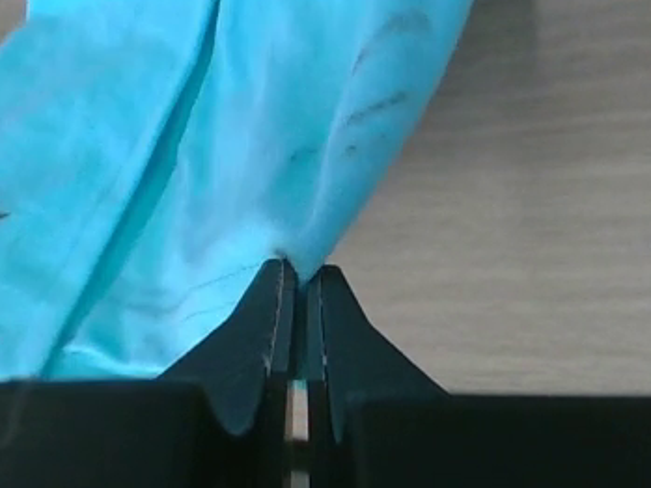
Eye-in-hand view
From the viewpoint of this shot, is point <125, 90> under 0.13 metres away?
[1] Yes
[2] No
[2]
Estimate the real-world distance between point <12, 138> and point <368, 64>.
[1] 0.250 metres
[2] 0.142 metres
[2]
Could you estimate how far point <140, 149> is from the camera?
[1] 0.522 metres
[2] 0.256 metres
[2]
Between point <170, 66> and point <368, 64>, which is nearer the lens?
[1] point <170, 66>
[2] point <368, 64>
[2]
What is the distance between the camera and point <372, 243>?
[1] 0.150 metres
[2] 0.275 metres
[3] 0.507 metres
[2]
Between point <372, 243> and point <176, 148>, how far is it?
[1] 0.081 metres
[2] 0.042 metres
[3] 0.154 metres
[1]
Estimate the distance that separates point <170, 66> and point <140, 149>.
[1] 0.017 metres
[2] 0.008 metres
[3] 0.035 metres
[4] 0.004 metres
[3]
